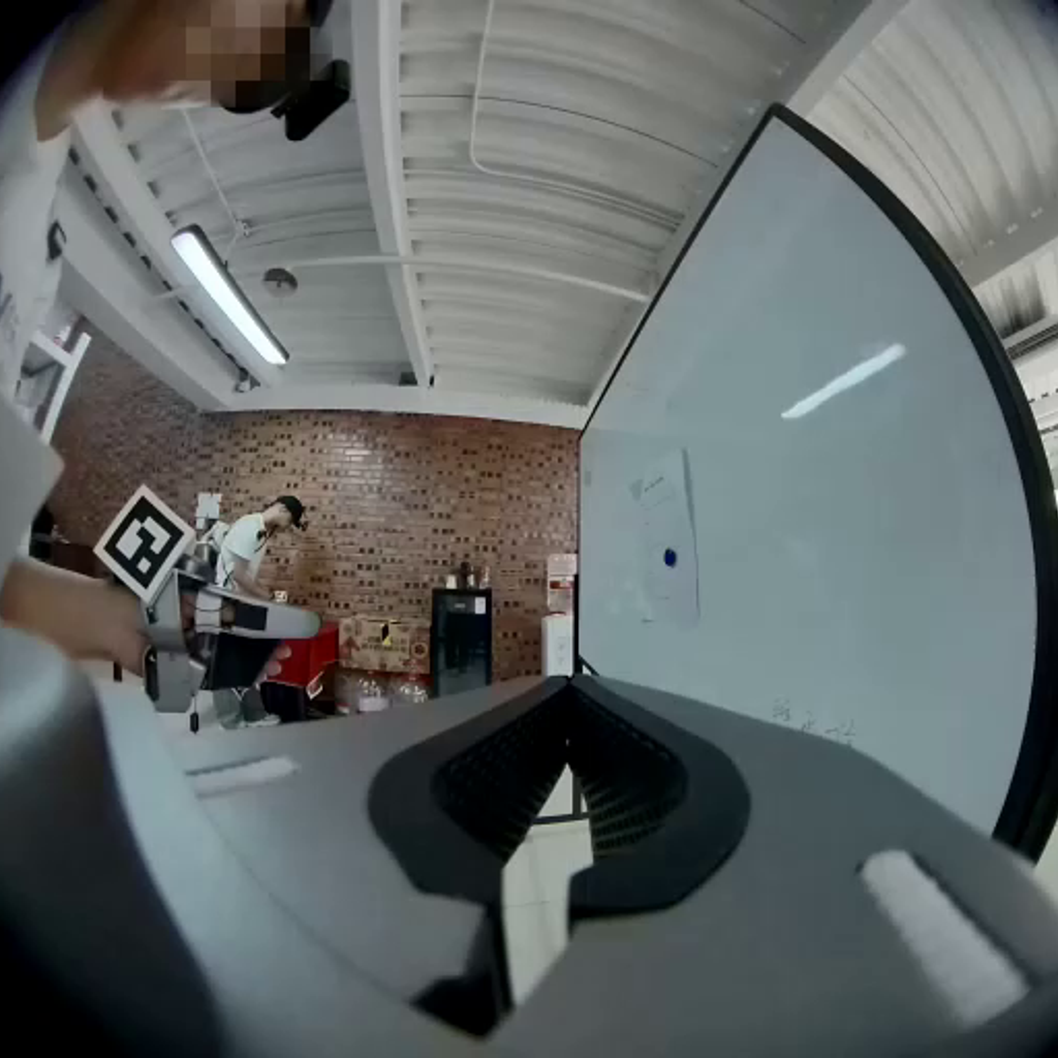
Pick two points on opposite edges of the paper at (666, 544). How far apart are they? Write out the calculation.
Physical size ≈ 28.5 cm
Edges: (659, 461), (674, 623)
Size in pixels = √((674 - 659)² + (623 - 461)²) = 163 px
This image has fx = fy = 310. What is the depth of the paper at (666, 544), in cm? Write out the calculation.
Depth = focal length · physical size / size in pixels = 310 · 28.5 / 163 = 54.2 cm
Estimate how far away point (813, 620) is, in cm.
23.2
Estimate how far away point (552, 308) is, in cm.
168.4
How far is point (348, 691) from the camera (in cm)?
158.4
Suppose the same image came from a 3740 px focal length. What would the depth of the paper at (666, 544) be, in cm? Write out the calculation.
Depth = focal length · physical size / size in pixels = 3740 · 28.5 / 163 = 653.9 cm
